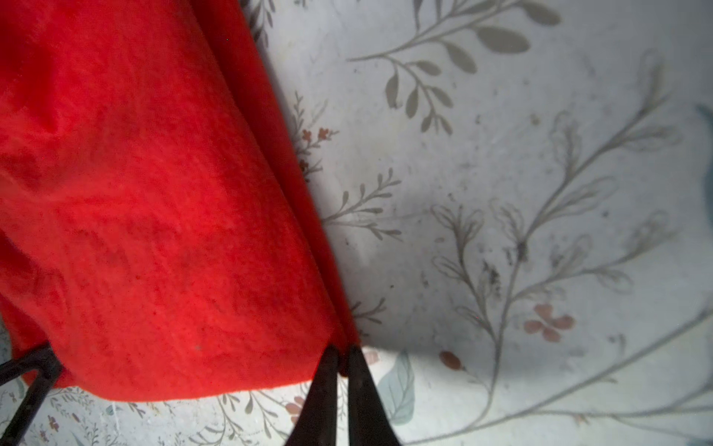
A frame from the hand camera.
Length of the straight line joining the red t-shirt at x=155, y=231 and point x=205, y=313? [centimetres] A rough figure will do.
4 centimetres
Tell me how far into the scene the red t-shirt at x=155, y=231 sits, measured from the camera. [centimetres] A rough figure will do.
10 centimetres
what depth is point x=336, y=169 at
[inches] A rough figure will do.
4 inches
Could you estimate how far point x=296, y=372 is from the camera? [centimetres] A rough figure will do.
11 centimetres
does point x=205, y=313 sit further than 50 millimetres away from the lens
yes
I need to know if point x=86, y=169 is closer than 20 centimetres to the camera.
yes
